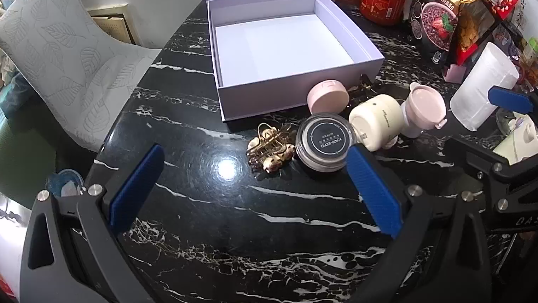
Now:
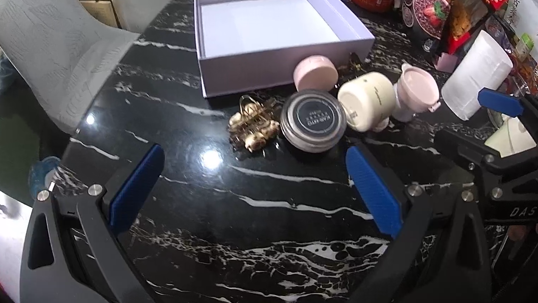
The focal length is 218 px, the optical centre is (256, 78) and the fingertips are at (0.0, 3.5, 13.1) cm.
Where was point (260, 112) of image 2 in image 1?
[276, 137]
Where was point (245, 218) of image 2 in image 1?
[264, 233]
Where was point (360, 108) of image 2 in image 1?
[370, 131]
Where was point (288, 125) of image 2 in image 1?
[302, 147]
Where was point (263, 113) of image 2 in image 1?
[279, 138]
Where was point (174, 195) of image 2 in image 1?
[197, 214]
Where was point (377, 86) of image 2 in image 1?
[386, 109]
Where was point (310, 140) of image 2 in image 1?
[323, 162]
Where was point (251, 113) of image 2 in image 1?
[268, 138]
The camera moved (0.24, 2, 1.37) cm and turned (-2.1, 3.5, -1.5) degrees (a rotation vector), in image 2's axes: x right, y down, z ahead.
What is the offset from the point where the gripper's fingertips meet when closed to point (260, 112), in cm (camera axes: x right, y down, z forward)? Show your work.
In image 1: (276, 137)
Lens distortion: small
With the camera's turn undone = (276, 137) rotated by (2.1, -3.5, 1.5) degrees = (261, 129)
Disparity in y = 129 - 112 = 17 px
Pixels from centre = 129 - 78 = 51 px
Depth = (focal length * move down - pixels from centre * move ahead) / disparity = (218 * 2 - 51 * 1.37) / 17 = (436 - 69.87) / 17 = 366.13 / 17 = 21.5 cm
Right of the camera = (x - centre x) * depth / focal length = (260 - 256) * 21.5 / 218 = 0.4 cm
Down from the camera = (y - centre y) * depth / focal length = (112 - 78) * 21.5 / 218 = 3.4 cm
From the fingertips = (right, down, depth) - fingertips = (0.4, 3.4, 21.5) - (0.0, 3.5, 13.1) = (0.4, -0.1, 8.4) cm
Between the fingers? no
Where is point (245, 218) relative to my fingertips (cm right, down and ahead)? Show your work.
In image 1: (264, 233)
Lens distortion: too large to triangulate
Depth ~ 16.4 cm
Right of the camera ~ -1.0 cm
Down from the camera ~ 12.3 cm
From the fingertips = (right, down, depth) - fingertips = (-1.0, 12.3, 16.4) - (0.0, 3.5, 13.1) = (-1.0, 8.8, 3.3) cm
Between the fingers? no
